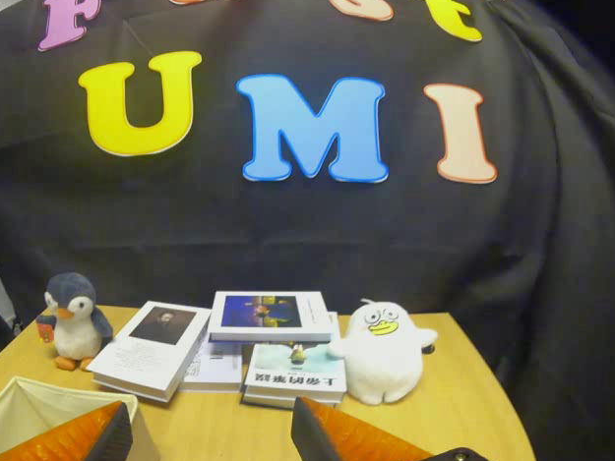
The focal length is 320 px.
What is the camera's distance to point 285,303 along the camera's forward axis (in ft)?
2.244

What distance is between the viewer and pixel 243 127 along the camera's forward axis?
753mm

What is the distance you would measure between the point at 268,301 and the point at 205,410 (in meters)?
0.304

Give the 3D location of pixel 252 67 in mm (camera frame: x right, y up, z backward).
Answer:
(-98, 473, -707)

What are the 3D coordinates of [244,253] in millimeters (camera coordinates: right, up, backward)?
(-167, -69, -849)

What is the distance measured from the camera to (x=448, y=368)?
2.057ft

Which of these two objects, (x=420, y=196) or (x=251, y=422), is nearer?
(x=251, y=422)

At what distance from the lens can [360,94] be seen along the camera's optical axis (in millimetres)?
745

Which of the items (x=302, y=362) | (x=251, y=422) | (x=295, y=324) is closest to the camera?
(x=251, y=422)

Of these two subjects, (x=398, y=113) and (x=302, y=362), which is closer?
(x=302, y=362)

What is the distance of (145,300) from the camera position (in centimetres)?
85.7

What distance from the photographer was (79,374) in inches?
18.68

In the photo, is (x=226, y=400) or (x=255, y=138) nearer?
(x=226, y=400)

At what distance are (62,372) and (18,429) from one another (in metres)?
0.276

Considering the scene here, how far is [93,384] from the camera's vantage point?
0.458m

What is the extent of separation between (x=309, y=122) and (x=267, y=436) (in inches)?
30.02

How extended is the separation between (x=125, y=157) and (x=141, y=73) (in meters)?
0.277

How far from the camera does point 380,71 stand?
72.7cm

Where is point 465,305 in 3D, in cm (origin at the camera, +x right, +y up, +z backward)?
(49.3, -22.2, -86.9)

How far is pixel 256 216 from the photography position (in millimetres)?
823

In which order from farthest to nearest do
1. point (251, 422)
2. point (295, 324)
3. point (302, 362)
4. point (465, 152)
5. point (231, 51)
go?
point (465, 152) > point (231, 51) > point (295, 324) > point (302, 362) > point (251, 422)

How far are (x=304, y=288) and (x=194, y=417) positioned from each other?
1.700ft

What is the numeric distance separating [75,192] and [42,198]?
12.8cm
